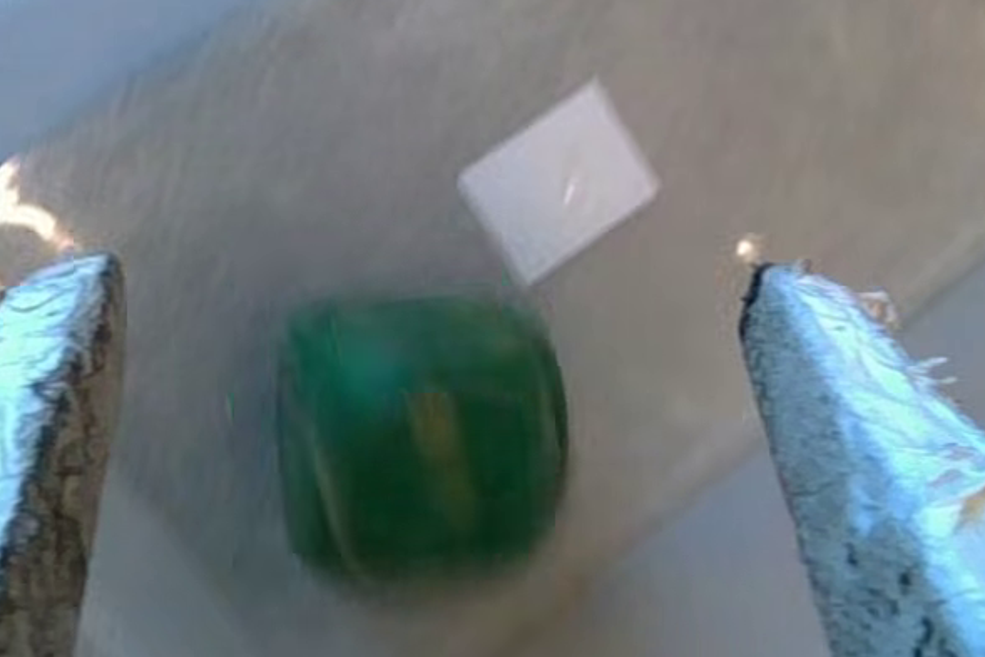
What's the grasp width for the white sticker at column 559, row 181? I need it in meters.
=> I'd put it at 0.043m.
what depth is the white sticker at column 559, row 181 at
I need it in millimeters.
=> It's roughly 253mm from the lens.
